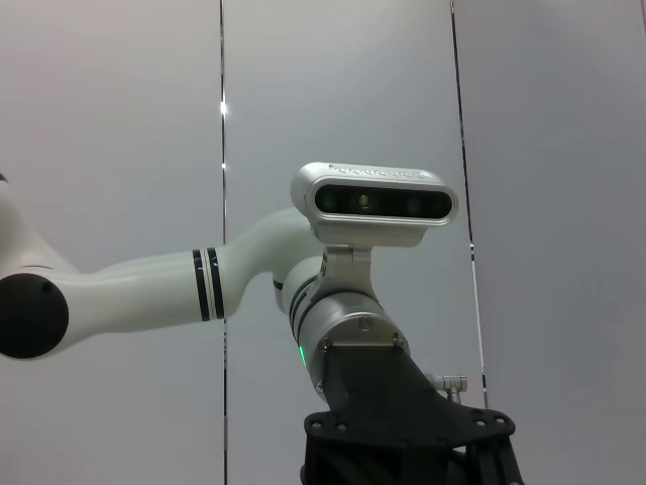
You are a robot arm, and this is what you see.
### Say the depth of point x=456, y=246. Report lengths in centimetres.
100.6

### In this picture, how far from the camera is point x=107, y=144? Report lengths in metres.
0.898

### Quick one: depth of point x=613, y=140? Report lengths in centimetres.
71.9

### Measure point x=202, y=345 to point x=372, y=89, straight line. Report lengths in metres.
0.498

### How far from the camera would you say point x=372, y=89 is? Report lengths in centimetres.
102.3

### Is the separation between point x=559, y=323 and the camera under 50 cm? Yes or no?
no

